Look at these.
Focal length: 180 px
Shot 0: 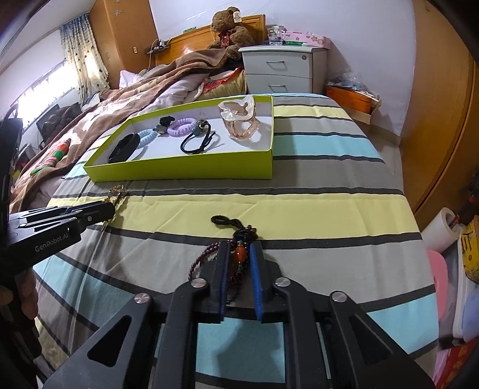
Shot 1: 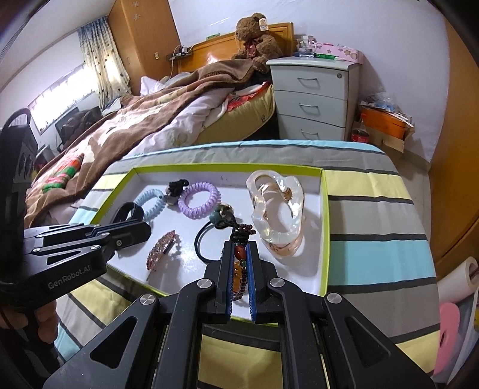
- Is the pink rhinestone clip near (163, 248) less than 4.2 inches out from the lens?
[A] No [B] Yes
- [A]
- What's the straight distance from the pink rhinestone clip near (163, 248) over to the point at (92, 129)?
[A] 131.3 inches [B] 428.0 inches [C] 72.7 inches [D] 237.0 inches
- [C]
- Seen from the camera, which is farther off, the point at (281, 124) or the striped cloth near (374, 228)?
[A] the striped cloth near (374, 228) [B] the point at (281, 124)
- [B]
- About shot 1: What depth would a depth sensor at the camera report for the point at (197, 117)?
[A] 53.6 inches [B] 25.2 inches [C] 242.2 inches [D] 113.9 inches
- [B]
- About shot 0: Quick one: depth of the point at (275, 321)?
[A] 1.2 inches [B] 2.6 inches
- [B]
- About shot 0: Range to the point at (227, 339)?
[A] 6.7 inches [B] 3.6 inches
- [B]
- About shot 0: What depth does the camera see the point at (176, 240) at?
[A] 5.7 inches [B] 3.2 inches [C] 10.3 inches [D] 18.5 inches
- [A]
